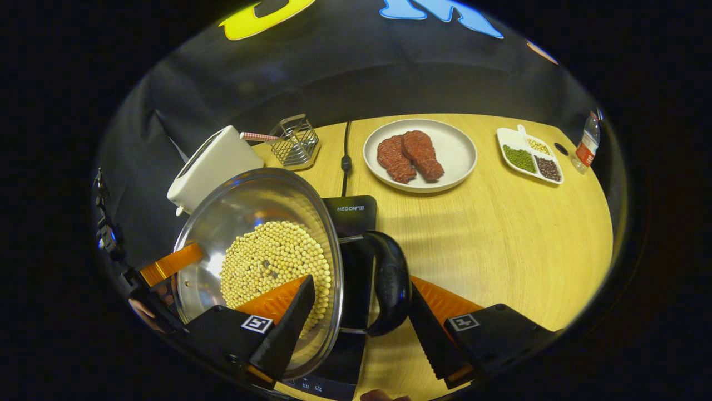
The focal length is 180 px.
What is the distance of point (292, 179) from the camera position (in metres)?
0.169

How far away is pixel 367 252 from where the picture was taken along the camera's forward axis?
18.2 centimetres

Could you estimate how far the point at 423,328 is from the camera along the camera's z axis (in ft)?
0.263

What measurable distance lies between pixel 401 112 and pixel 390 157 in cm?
22.9

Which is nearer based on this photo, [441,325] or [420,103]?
[441,325]

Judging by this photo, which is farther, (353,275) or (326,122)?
(326,122)

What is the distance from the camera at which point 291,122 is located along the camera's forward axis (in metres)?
0.381

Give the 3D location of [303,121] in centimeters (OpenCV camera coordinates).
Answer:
(-11.6, -20.4, 33.6)

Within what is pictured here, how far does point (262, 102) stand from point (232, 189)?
15.58 inches

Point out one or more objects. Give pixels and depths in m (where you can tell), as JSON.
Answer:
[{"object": "wire basket", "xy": [294, 142]}, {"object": "bottle", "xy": [587, 144]}, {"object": "steel pot", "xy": [250, 211], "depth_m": 0.223}, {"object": "black induction cooktop", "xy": [353, 214], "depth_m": 0.211}, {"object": "white toaster", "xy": [214, 164], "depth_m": 0.265}, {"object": "wooden table", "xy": [500, 234], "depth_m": 0.189}]

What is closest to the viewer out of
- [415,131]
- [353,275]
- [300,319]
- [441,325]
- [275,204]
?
[441,325]

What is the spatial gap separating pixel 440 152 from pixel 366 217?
0.214 metres

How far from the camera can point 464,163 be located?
0.862 feet

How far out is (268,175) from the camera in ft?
0.615

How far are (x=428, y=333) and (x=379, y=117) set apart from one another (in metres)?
0.504

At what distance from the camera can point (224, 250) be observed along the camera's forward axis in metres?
0.212

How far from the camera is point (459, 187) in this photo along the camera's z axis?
25.1 centimetres

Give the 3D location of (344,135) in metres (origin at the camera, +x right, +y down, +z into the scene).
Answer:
(-0.033, -0.196, 0.410)
